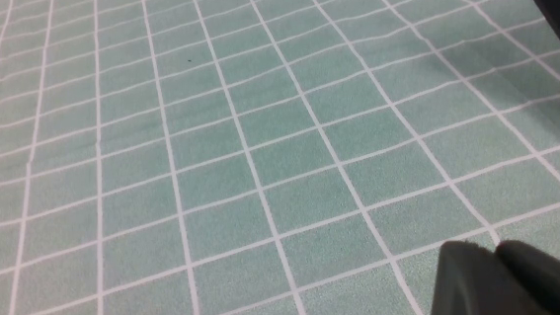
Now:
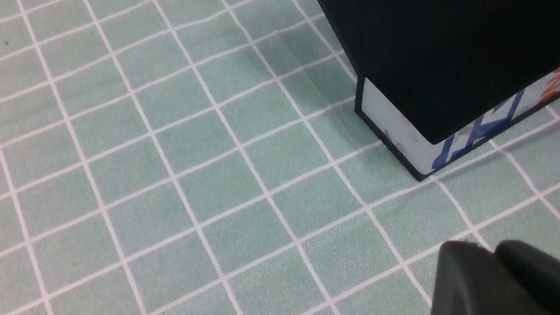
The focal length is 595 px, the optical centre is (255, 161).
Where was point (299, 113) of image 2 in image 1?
[492, 108]
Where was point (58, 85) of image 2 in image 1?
[231, 90]
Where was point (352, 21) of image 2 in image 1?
out of view
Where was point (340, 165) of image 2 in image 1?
[545, 156]
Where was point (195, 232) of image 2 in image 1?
[359, 214]
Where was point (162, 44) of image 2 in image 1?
[337, 55]
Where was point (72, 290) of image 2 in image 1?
[218, 260]
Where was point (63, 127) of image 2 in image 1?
[230, 122]
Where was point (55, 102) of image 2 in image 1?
[226, 102]
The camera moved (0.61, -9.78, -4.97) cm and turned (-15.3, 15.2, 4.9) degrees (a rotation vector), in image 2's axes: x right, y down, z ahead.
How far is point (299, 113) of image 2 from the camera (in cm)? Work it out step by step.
In image 1: (492, 108)
Lens distortion: small
With the camera's turn undone = (492, 108) rotated by (15.3, -15.2, -4.9) degrees = (319, -65)
Shift in y = -65 - 113 = -178 px
Pixels from centre = -65 - 161 = -226 px
Depth = (focal length * move down - pixels from centre * move ahead) / shift = (595 * (-9.78) - (-226) * (-4.97)) / (-178) = (-5819.1 - 1123.22) / (-178) = -6942.32 / (-178) = 39.0 cm
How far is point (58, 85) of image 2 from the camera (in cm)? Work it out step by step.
In image 1: (231, 90)
Lens distortion: small
With the camera's turn undone = (231, 90) rotated by (15.3, -15.2, -4.9) degrees = (44, -80)
Shift in y = -80 - 85 = -165 px
Pixels from centre = -80 - 161 = -241 px
Depth = (focal length * move down - pixels from centre * move ahead) / shift = (595 * (-9.78) - (-241) * (-4.97)) / (-165) = (-5819.1 - 1197.77) / (-165) = -7016.87 / (-165) = 42.5 cm
